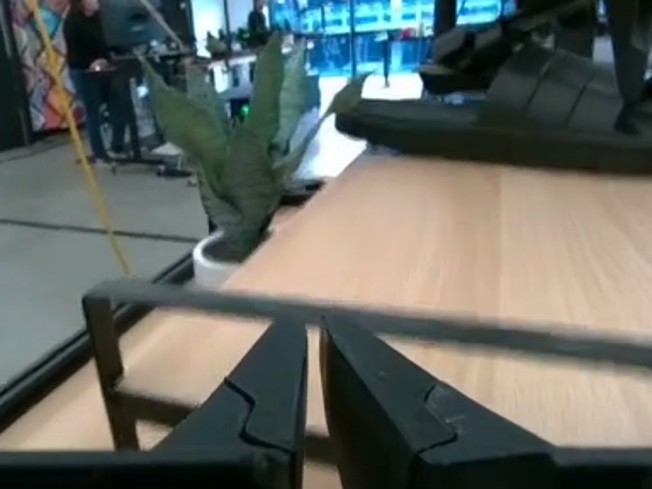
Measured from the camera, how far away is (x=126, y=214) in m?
3.377

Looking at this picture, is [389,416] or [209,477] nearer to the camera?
[209,477]

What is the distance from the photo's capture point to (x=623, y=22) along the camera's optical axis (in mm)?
354

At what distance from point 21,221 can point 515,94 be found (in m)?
3.626

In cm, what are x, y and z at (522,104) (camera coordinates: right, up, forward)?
(12.7, 9.2, 37.7)

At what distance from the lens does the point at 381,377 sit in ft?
0.253

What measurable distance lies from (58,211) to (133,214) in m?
0.588

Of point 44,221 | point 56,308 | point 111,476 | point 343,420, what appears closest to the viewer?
point 111,476

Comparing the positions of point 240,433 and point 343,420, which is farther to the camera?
point 343,420

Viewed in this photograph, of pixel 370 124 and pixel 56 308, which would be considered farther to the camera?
pixel 56 308

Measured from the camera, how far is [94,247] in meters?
2.938

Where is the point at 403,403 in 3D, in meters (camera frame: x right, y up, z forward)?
(0.009, -0.020, 0.070)

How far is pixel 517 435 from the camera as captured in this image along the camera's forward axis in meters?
0.064

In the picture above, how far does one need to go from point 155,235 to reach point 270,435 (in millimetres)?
3139

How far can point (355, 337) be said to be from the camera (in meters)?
0.093

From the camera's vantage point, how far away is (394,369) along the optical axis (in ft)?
0.264

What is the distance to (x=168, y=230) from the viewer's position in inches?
121.82

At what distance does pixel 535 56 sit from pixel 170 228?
2.929m

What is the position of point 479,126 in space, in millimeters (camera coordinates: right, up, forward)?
(101, 79, 380)

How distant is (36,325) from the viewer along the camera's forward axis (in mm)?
2191

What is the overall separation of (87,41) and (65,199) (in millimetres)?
1230

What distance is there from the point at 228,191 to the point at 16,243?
10.188 ft

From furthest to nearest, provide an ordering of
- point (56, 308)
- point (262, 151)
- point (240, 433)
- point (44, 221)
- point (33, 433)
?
point (44, 221) → point (56, 308) → point (262, 151) → point (33, 433) → point (240, 433)
